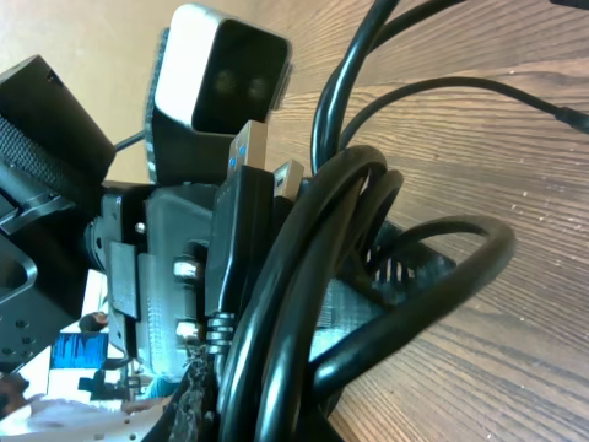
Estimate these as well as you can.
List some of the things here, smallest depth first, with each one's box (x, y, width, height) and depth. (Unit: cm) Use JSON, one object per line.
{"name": "black plastic object", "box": [135, 184, 82, 195], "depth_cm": 12.3}
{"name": "black plastic object", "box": [85, 182, 70, 175], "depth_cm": 14.4}

